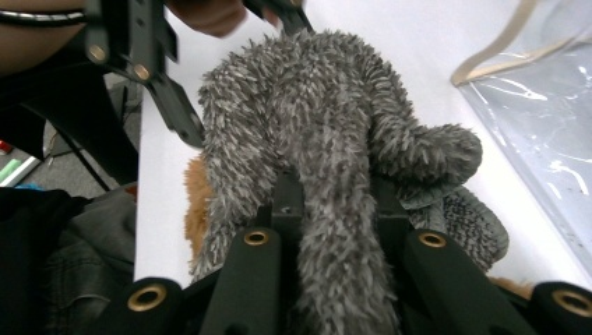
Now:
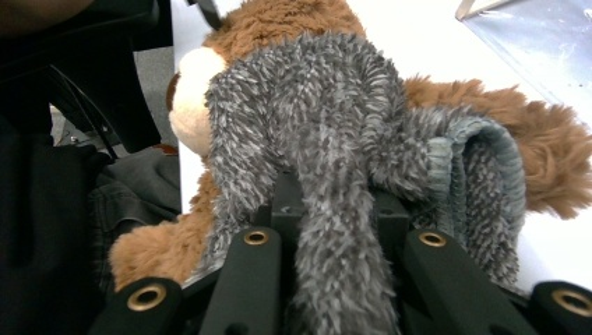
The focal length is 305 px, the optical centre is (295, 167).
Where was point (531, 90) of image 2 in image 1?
[525, 189]
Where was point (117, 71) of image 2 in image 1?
[88, 106]
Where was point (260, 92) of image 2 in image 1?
moved
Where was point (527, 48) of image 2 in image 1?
[525, 130]
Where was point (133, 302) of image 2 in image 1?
on the gripper
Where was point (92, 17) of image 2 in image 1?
[53, 57]
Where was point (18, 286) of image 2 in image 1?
out of view
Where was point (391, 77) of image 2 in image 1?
moved
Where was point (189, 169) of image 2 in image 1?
[143, 258]
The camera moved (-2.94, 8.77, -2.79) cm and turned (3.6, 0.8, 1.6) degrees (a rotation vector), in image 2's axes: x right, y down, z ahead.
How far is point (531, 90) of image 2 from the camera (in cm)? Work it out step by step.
Match in image 1: (525, 189)
Lens distortion: small
With the camera's turn undone = (525, 189) rotated by (-3.6, -0.8, -1.6) degrees = (520, 202)
Disparity in y = 202 - 90 = 112 px
Pixels from centre = 202 - 167 = 35 px
Depth = (focal length * move down - pixels from centre * move ahead) / disparity = (305 * 8.77 - 35 * (-2.79)) / 112 = (2674.85 - (-97.65)) / 112 = 2772.5 / 112 = 24.8 cm
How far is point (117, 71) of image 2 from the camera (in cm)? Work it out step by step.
Match in image 1: (88, 106)
Lens distortion: small
With the camera's turn undone = (88, 106) rotated by (-3.6, -0.8, -1.6) degrees = (82, 131)
Disparity in y = 131 - 71 = 60 px
Pixels from centre = 131 - 167 = -36 px
Depth = (focal length * move down - pixels from centre * move ahead) / disparity = (305 * 8.77 - (-36) * (-2.79)) / 60 = (2674.85 - 100.44) / 60 = 2574.41 / 60 = 42.9 cm
